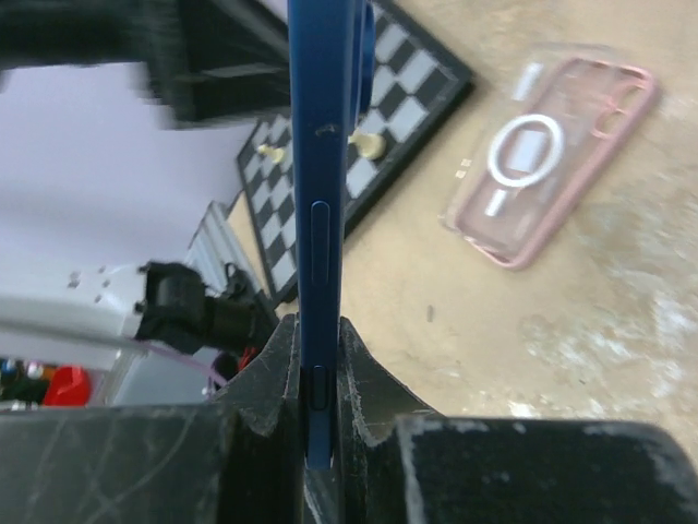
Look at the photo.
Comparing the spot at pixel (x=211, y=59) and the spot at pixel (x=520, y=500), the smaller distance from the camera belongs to the spot at pixel (x=520, y=500).
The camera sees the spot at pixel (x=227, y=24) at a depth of 21.5cm.
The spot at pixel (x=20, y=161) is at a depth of 63.3cm.
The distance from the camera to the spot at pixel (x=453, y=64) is 42.2cm.
